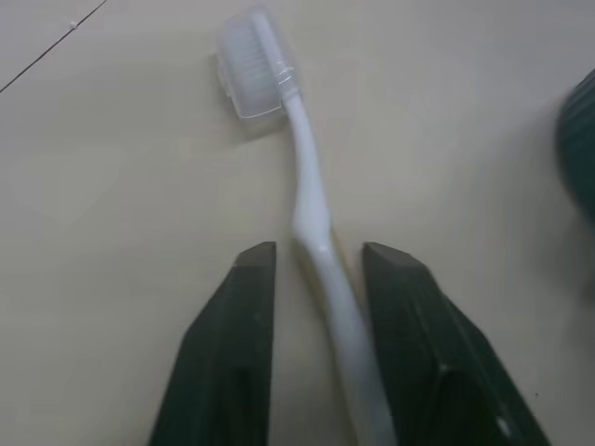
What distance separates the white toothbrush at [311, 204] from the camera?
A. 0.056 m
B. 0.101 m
B
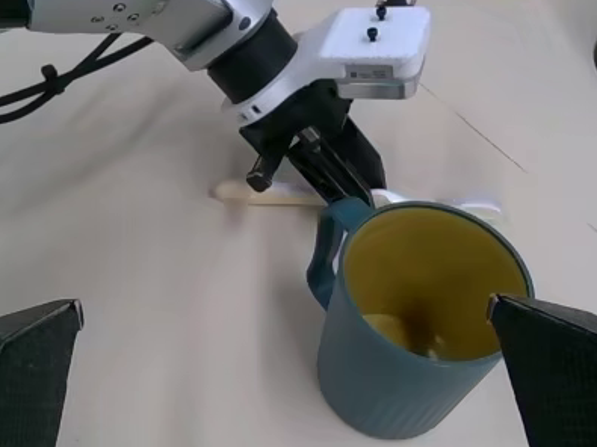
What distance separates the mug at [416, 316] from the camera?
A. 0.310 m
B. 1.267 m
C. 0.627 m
A
